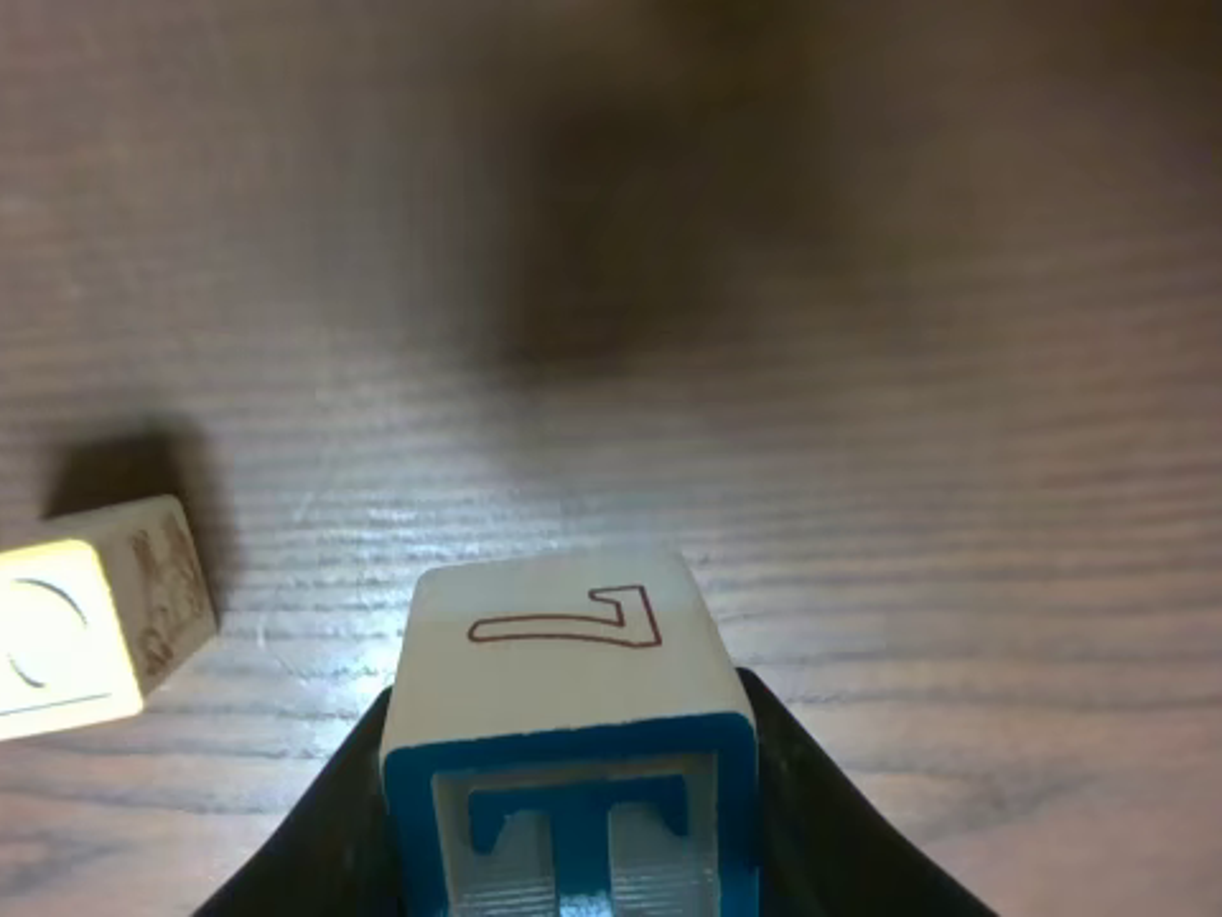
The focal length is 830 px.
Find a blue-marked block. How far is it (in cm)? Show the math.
Location: (568, 752)
Edges: (385, 734), (754, 734)
Apparent size = 754 − 385 = 369 px
Real size ≈ 3.2 cm
Distance from the camera = focal length × real size ÷ apparent size = 830 × 3.2 ÷ 369 = 7.2 cm
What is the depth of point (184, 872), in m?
0.17
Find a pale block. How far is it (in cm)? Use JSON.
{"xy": [70, 612], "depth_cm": 12.8}
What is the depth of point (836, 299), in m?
0.15
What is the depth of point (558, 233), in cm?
14.8
